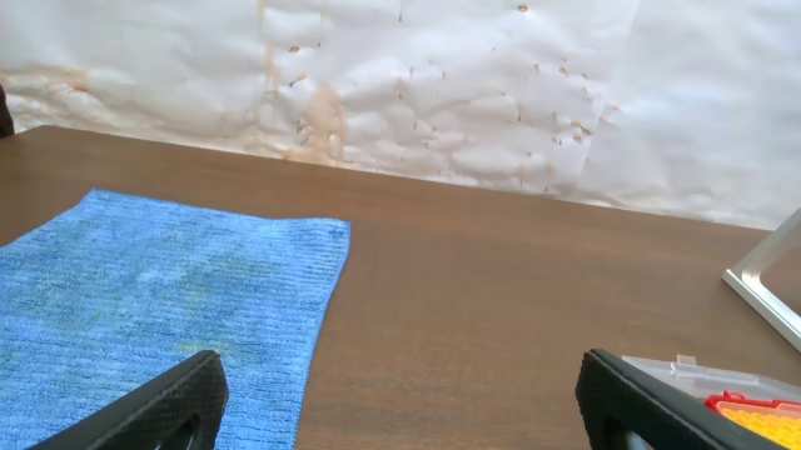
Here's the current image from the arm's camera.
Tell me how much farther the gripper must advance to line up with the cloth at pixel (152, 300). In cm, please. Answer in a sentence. The forward distance from the fingertips along the approach axis to the cloth is 17.8 cm.
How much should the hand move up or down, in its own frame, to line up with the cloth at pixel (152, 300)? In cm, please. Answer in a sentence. In gripper coordinates, the vertical correction needed to align with the cloth at pixel (152, 300) is 12.2 cm down.
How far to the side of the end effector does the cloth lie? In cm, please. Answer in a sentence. I need to move sideways to line up with the cloth, and the move is 20.3 cm to the left.
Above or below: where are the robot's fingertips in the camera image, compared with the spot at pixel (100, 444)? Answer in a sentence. In the camera image, the robot's fingertips are above the spot at pixel (100, 444).
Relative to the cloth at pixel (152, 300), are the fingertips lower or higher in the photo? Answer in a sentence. In the photo, the fingertips appear lower than the cloth at pixel (152, 300).
